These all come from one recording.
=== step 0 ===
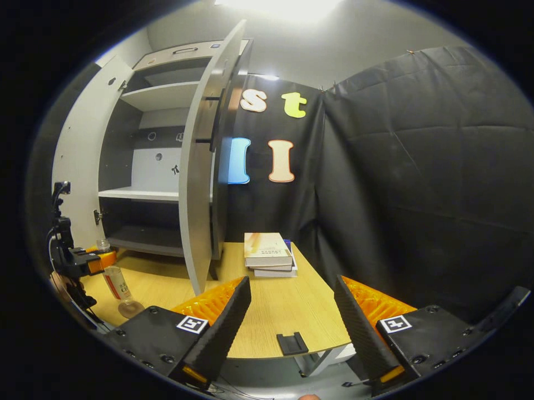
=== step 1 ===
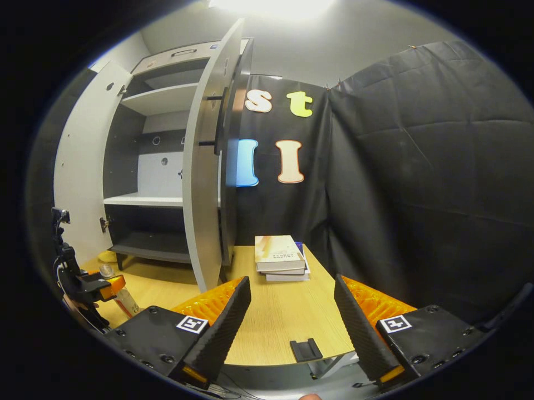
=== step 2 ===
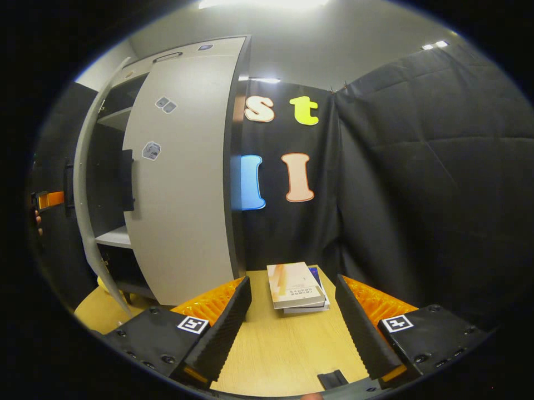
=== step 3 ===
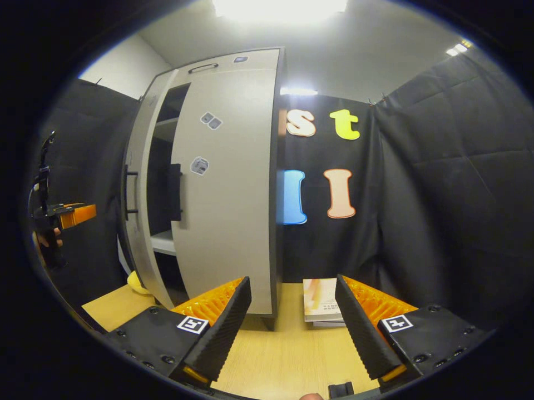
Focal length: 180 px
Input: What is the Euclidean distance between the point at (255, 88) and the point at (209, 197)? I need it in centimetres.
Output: 34.5
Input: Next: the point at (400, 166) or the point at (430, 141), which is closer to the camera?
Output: point at (430, 141)
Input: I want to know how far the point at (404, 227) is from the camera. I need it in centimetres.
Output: 67.9
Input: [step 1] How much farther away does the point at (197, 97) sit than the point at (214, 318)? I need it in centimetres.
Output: 14.5
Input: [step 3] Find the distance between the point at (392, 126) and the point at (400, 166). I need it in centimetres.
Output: 29.4
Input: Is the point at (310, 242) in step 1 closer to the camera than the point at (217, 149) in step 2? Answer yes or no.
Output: No
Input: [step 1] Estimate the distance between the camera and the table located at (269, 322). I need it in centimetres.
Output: 39.5
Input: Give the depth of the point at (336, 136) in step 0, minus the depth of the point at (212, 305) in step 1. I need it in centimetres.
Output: 90.5
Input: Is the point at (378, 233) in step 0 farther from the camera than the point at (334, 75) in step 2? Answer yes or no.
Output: No
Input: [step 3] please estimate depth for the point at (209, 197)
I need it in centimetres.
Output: 40.9
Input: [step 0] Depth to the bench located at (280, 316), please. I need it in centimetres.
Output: 41.7
